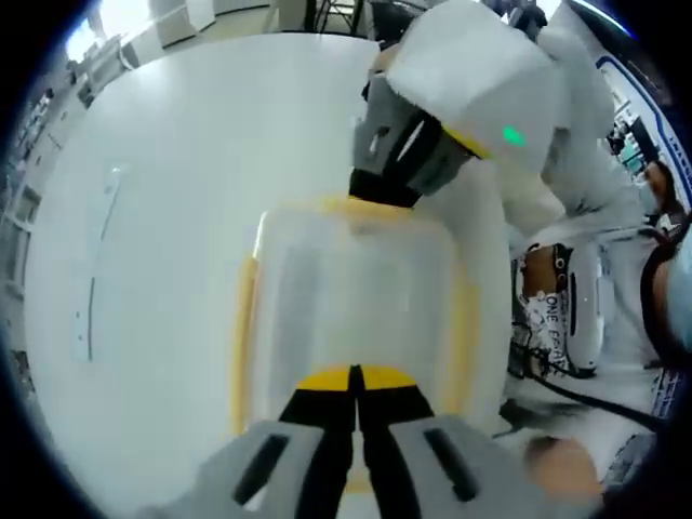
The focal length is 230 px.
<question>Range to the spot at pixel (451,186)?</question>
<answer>0.255 m</answer>
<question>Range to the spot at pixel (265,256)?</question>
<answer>0.202 m</answer>
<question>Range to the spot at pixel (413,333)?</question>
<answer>0.205 m</answer>
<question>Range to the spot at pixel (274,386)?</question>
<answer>0.174 m</answer>
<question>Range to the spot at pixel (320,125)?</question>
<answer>0.248 m</answer>
